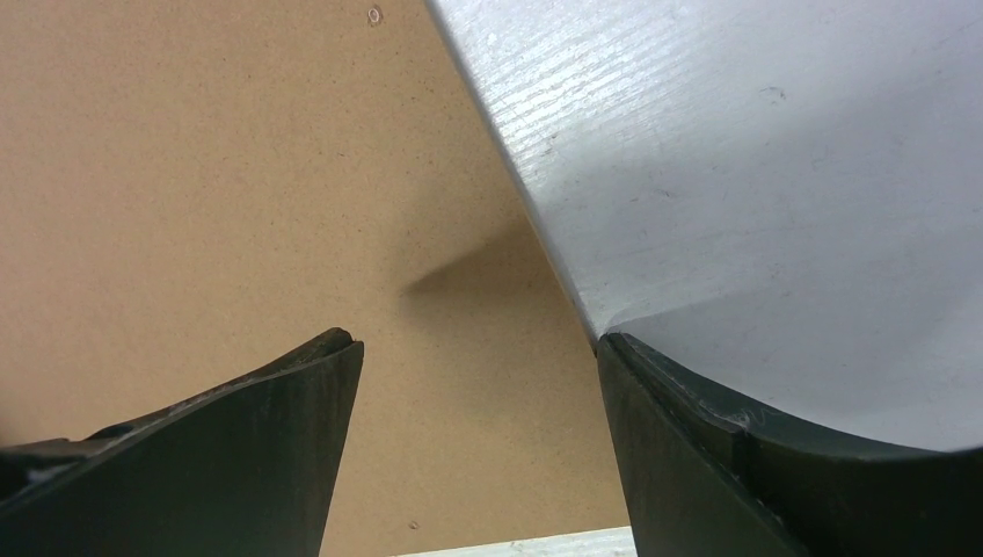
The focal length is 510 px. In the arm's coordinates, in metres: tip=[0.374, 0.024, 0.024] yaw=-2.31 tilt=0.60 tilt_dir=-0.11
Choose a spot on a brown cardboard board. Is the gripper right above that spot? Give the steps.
Brown cardboard board: at (257, 196)
Where the gripper would land: (493, 320)
Gap right in the image ≈ -0.090 m
Gap up in the image ≈ 0.033 m
Image right, in the arm's axes = (cos(yaw), sin(yaw)) = (cos(-2.31), sin(-2.31)) = (-0.674, -0.739)
Image up, in the arm's axes = (-sin(yaw), cos(yaw)) = (0.739, -0.674)
Move = gap right × image right + gap up × image up = -0.090 × (-0.674, -0.739) + 0.033 × (0.739, -0.674) = (0.085, 0.044) m
New position = tip + move = (0.374, 0.024) + (0.085, 0.044) = (0.459, 0.068) m
Length of the move = √(0.085² + 0.044²) = 0.096 m
Lined up (within 0.02 m)? 0.096 ≥ 0.02, so no
